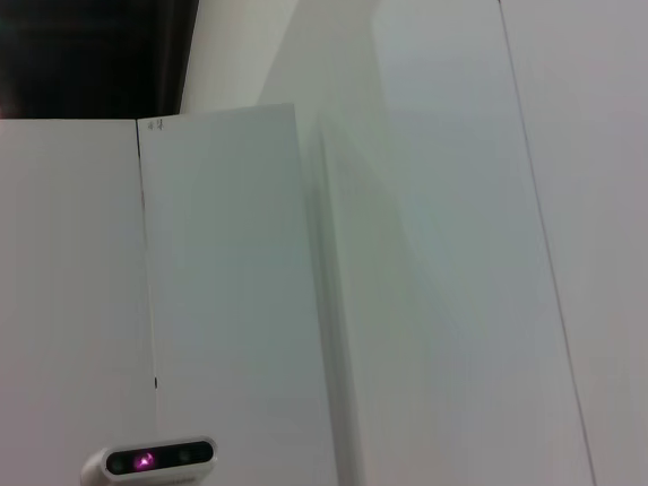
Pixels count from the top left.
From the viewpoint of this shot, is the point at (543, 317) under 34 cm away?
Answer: no
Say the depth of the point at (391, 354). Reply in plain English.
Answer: About 113 cm from the camera.
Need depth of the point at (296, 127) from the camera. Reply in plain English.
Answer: Looks like 160 cm.
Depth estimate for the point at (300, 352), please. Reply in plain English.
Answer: The camera is 142 cm from the point at (300, 352).
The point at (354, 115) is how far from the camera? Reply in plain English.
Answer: It's about 122 cm away.
